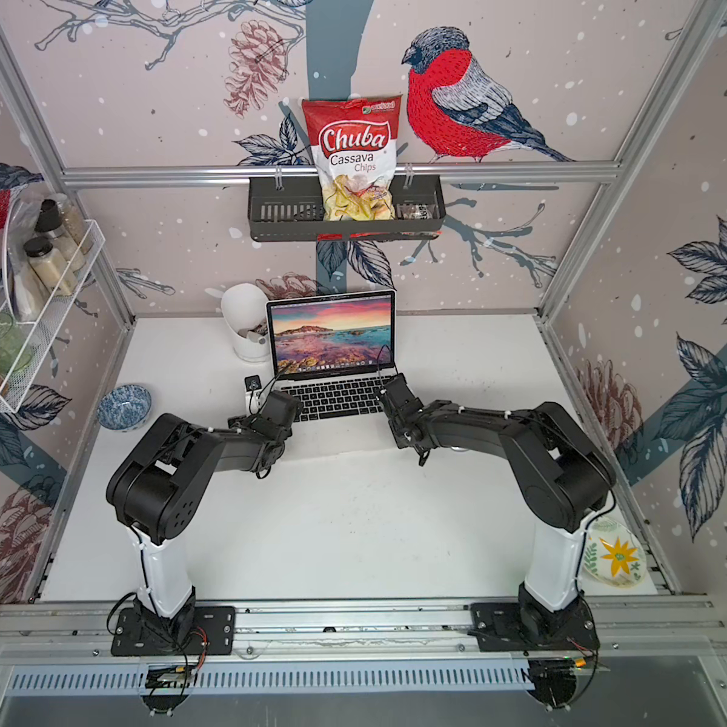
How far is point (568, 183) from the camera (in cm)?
99.8
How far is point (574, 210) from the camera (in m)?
1.072
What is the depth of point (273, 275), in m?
1.194
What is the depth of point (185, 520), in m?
0.524
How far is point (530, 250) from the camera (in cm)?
115.9
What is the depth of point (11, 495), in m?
0.822
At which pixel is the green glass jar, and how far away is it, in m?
(9, 348), 0.678 m
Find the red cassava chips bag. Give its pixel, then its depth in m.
(356, 157), 0.840 m
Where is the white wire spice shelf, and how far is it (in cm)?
(48, 248), 76.3 cm
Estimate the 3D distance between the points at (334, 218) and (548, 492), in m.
0.617
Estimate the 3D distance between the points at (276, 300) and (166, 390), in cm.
35.3
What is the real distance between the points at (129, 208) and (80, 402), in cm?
49.2
